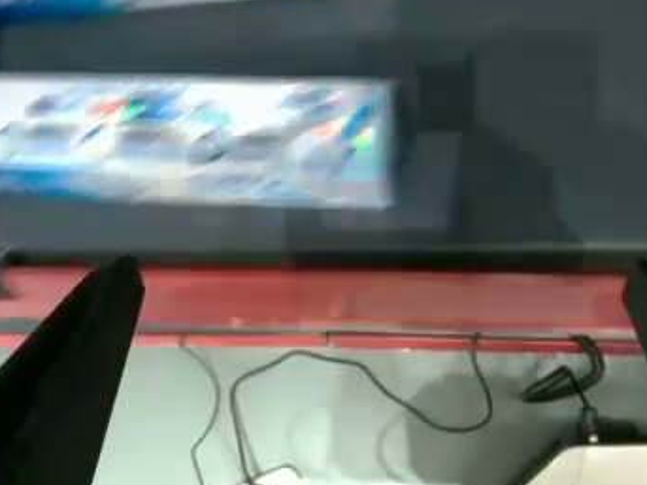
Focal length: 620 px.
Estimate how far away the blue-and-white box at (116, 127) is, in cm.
22.7
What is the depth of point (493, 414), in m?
1.04
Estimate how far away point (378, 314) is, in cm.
24.5
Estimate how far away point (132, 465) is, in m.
1.14
